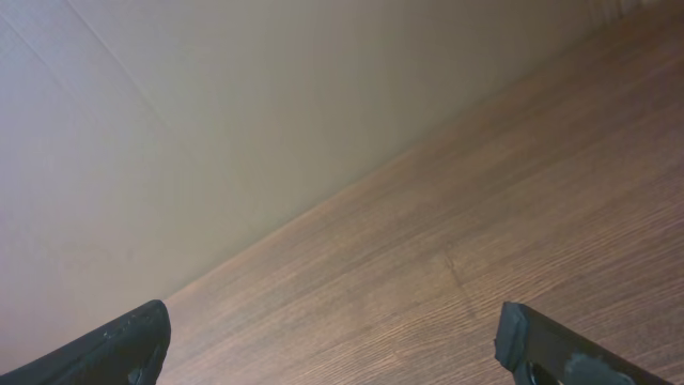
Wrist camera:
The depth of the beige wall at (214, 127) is 58.5 cm.
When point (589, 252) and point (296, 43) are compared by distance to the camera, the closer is point (589, 252).
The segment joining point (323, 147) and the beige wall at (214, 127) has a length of 18.8 cm.
